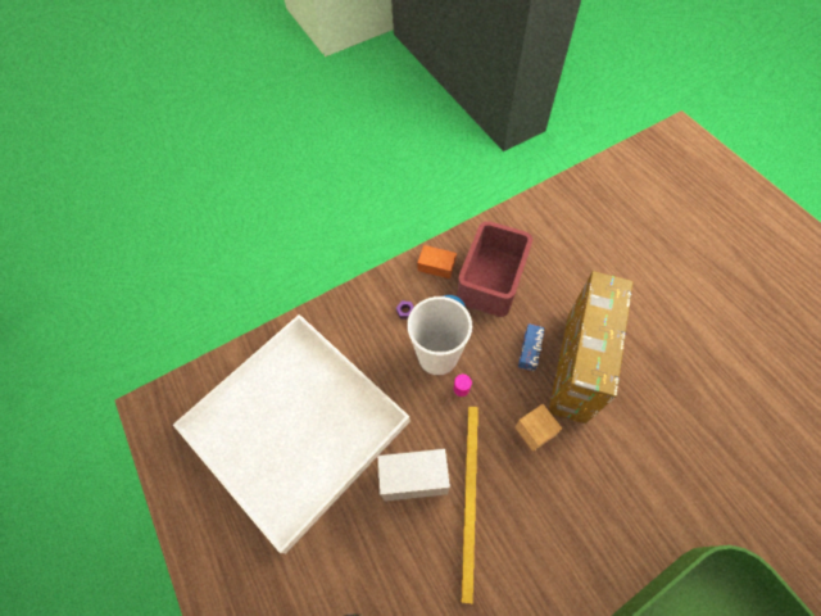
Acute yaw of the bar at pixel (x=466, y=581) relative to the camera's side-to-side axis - 85°
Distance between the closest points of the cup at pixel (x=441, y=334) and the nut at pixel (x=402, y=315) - 45 millimetres
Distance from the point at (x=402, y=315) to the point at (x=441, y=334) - 71 millimetres
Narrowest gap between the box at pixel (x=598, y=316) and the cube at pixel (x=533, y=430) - 12 millimetres
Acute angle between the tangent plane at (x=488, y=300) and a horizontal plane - 89°
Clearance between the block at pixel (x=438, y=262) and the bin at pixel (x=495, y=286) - 21 millimetres
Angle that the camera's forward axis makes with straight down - 28°
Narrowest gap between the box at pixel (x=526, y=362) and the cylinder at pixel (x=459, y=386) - 80 millimetres
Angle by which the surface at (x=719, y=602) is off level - 0°
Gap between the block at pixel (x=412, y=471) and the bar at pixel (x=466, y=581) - 23 millimetres
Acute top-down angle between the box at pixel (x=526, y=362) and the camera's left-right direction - 73°
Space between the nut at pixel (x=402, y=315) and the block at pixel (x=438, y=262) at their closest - 65 millimetres
